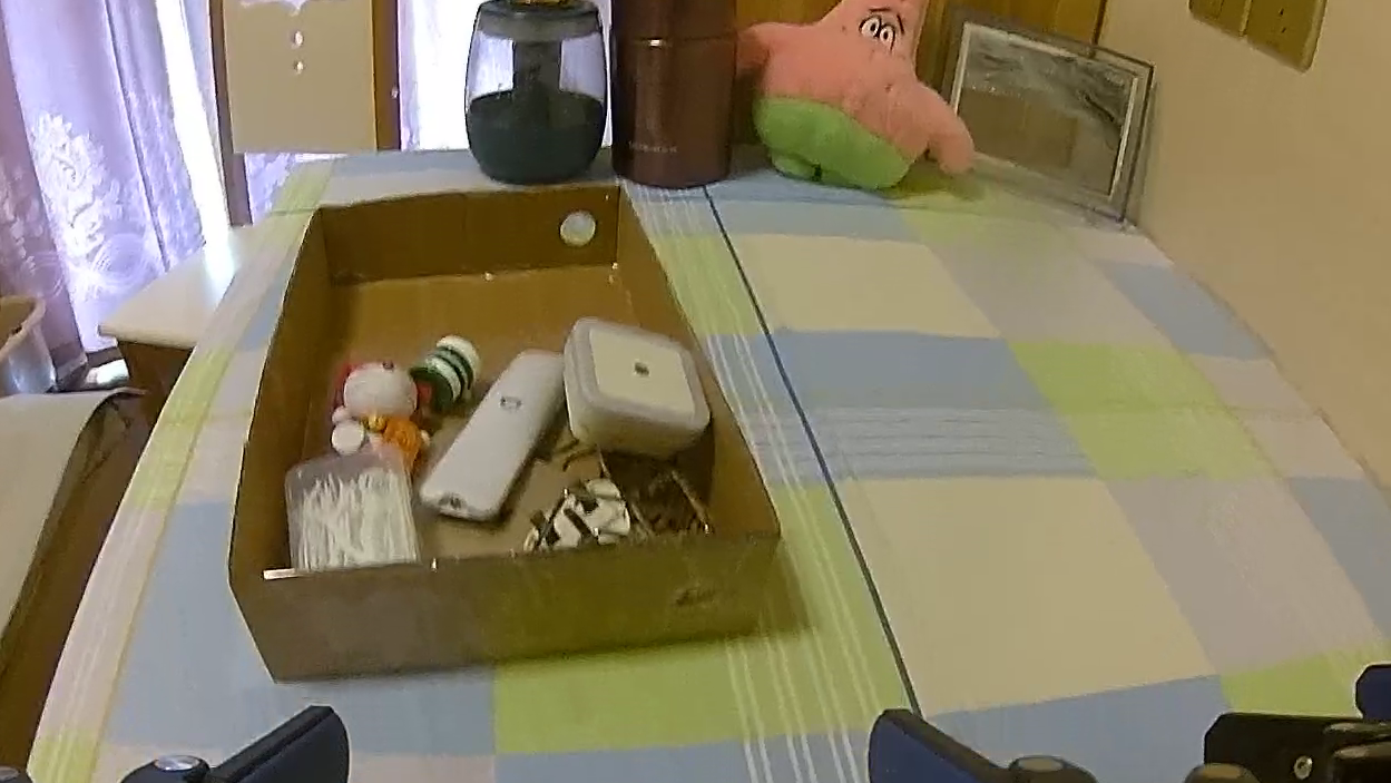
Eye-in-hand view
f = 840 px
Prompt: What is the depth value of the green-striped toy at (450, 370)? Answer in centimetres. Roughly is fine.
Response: 44cm

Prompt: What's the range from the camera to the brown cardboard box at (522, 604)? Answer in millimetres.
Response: 314mm

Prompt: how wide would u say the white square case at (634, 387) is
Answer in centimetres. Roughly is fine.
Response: 7cm

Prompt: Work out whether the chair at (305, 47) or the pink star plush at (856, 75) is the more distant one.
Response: the chair

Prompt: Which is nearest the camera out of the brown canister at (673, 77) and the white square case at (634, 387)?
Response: the white square case

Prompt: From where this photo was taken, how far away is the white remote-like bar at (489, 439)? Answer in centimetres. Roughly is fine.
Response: 41cm

